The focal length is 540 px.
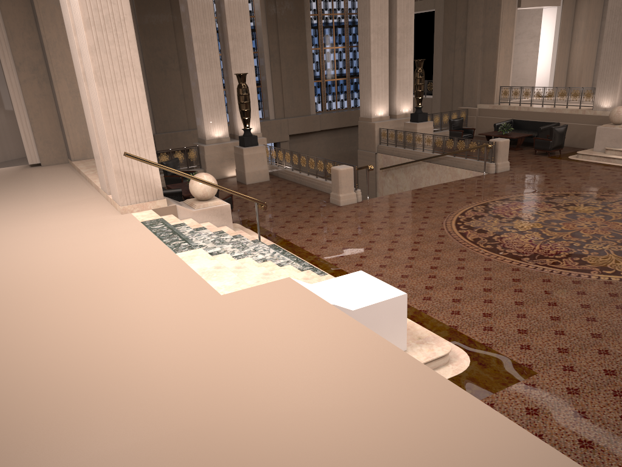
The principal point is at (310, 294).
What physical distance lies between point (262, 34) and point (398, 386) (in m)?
21.5

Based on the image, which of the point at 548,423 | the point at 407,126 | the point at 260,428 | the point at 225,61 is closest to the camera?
the point at 260,428

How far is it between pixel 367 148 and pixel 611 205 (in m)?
9.19

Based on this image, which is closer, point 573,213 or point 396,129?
point 573,213

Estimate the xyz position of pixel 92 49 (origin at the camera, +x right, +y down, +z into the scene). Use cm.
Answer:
(-310, -347, 758)

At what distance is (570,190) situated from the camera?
39.2 feet

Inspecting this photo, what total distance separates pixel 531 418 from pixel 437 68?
19.6 meters

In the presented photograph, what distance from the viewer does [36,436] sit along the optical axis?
342cm

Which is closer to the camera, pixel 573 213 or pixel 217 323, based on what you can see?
pixel 217 323

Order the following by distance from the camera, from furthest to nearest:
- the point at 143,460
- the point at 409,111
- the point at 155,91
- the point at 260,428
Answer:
the point at 155,91, the point at 409,111, the point at 260,428, the point at 143,460

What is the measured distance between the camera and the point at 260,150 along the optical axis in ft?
47.6

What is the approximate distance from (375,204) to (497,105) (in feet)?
32.5

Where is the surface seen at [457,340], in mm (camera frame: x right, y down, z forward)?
(1675, 525, 6137)

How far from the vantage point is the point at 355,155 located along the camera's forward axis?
26.2 metres

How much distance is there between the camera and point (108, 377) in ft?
13.2

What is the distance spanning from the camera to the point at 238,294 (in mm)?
5314

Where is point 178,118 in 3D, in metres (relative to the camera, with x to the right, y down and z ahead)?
(-5.25, -6.98, 21.16)

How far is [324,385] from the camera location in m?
3.75

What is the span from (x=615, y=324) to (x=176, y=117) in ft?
61.7

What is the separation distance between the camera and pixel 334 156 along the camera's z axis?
25.6 meters

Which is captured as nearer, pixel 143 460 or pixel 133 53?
pixel 143 460

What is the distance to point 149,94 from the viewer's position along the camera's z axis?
67.0ft

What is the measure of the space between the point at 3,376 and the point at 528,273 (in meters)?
6.68
